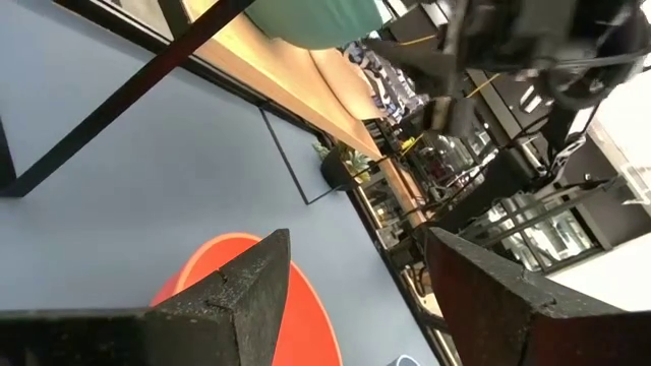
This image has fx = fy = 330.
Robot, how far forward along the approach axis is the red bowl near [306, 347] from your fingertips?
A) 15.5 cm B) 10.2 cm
B
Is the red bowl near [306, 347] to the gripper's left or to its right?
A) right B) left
B
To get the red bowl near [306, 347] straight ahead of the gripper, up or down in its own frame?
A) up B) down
B
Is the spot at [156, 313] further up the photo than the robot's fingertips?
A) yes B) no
B
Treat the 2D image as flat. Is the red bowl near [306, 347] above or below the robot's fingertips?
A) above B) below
B
